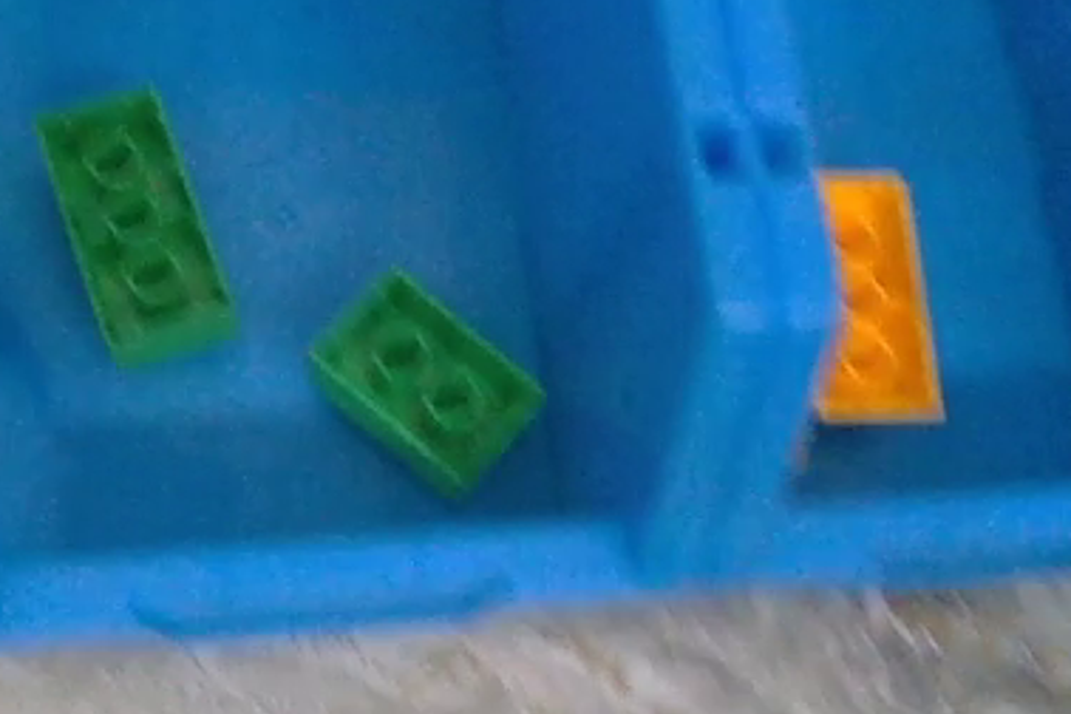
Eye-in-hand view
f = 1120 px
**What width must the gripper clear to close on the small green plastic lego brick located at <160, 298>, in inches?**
1.3 inches or so.

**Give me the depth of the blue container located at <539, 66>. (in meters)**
Approximately 0.270 meters.

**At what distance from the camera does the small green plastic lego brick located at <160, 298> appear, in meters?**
The small green plastic lego brick located at <160, 298> sits about 0.269 meters away.

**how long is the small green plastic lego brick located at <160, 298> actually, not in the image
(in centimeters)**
close to 6.6 centimeters

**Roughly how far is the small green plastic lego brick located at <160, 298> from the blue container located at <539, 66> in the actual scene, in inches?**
~4.3 inches

